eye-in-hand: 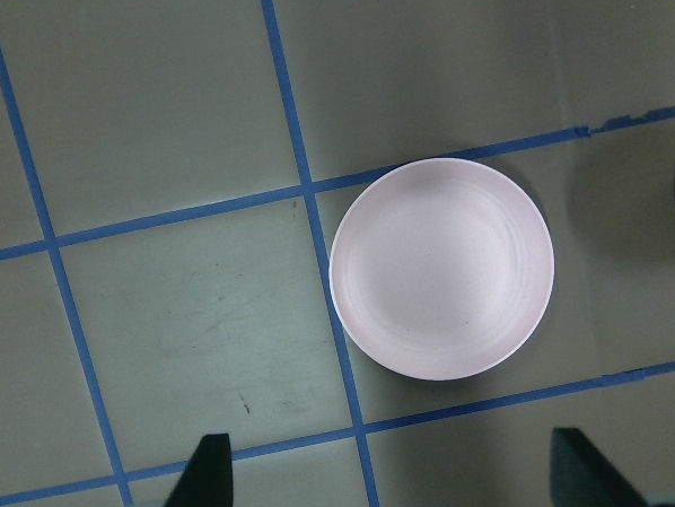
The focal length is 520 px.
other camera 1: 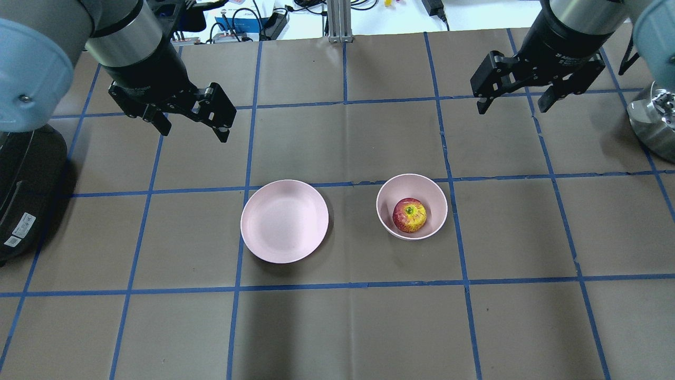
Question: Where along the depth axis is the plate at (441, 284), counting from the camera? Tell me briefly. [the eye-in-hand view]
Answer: Relative to the camera, the plate at (441, 284) sits at a depth of 19.2 inches.

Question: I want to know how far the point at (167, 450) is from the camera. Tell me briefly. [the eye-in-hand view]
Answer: Measured from the camera, the point at (167, 450) is 20.4 inches away.

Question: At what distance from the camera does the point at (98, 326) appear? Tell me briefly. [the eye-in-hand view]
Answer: The point at (98, 326) is at a depth of 19.7 inches.

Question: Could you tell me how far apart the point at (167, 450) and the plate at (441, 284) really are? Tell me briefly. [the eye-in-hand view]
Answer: The estimated distance from the plate at (441, 284) to the point at (167, 450) is 12.4 inches.

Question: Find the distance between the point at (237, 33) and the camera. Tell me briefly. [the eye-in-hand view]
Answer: Relative to the camera, the point at (237, 33) sits at a depth of 18.0 inches.

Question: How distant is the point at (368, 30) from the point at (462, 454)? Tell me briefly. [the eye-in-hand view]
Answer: The estimated distance from the point at (368, 30) to the point at (462, 454) is 16.2 inches.

